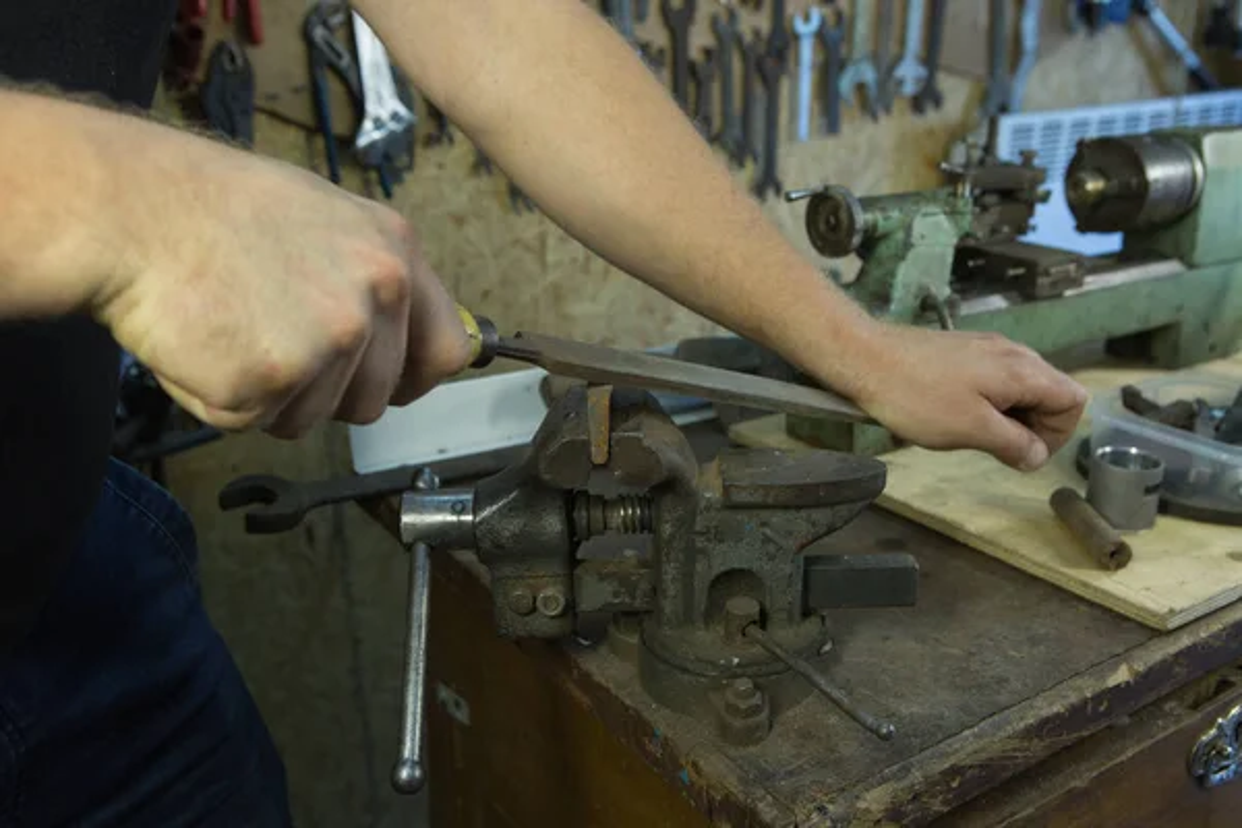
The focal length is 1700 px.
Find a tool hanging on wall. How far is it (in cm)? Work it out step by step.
Position in the image: (727, 85)
Edges: (725, 13), (733, 162)
Span in pixels = √((733 - 725)² + (162 - 13)²) = 149 px
Physical span ≈ 14.8 cm
Distance from the camera = focal length × physical span / span in pixels = 1700 × 14.8 / 149 = 168.9 cm
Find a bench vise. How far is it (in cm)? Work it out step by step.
Position in the image: (663, 559)
Edges: (402, 526), (915, 593)
Span in pixels = √((915 - 402)² + (593 - 526)²) = 517 px
Physical span ≈ 30.7 cm
Distance from the camera = focal length × physical span / span in pixels = 1700 × 30.7 / 517 = 100.9 cm
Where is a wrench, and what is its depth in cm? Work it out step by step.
Position in the image: (305, 495)
Edges: (222, 508), (417, 479)
Span in pixels = √((417 - 222)² + (508 - 479)²) = 197 px
Physical span ≈ 14.3 cm
Distance from the camera = focal length × physical span / span in pixels = 1700 × 14.3 / 197 = 123.4 cm
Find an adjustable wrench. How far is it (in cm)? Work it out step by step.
Position in the image: (379, 108)
Edges: (357, 13), (390, 197)
Span in pixels = √((390 - 357)² + (197 - 13)²) = 187 px
Physical span ≈ 16.7 cm
Distance from the camera = focal length × physical span / span in pixels = 1700 × 16.7 / 187 = 151.8 cm
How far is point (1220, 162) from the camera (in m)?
1.477
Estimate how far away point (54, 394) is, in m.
1.058
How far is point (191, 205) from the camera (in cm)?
79.2
